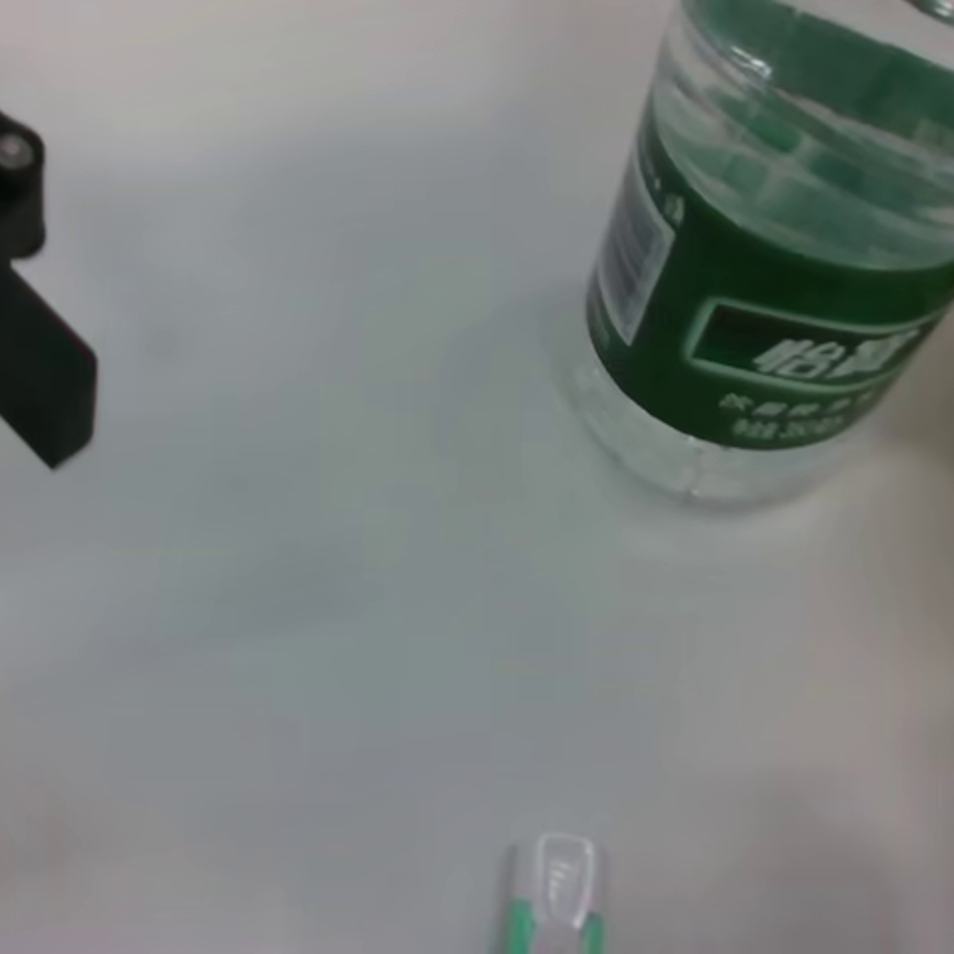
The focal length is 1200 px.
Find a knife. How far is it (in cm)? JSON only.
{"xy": [555, 897], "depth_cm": 19.6}
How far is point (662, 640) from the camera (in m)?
0.228
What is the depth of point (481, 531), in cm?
23.8
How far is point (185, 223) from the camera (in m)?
0.270
